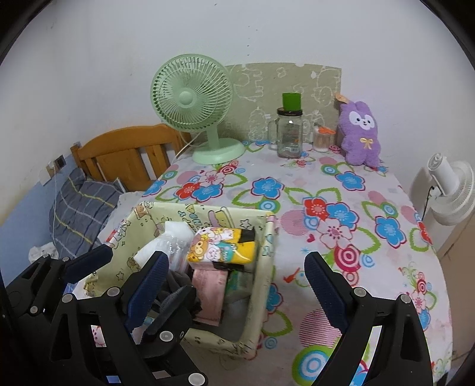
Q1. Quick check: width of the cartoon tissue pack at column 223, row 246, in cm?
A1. 4.8

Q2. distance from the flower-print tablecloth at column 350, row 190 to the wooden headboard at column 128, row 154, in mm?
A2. 931

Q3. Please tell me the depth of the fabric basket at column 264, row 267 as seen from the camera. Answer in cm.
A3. 15.5

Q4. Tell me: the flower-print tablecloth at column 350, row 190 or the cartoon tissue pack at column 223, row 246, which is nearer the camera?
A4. cartoon tissue pack

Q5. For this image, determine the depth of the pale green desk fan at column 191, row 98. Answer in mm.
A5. 368

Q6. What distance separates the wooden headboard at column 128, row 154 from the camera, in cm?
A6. 77.8

